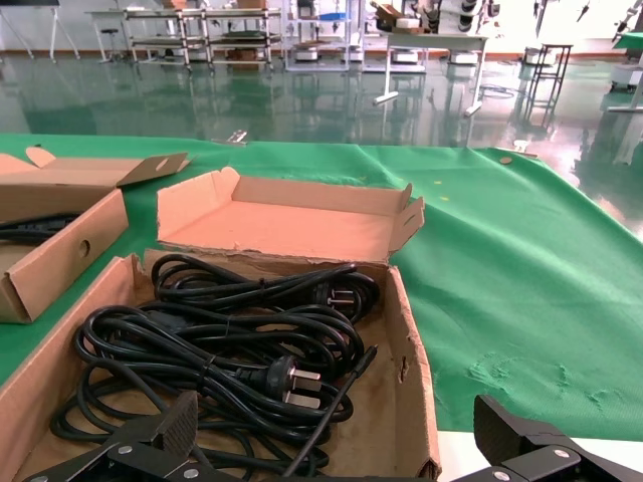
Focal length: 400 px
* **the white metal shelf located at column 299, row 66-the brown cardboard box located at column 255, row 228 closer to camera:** the brown cardboard box
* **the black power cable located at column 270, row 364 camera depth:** 11 inches
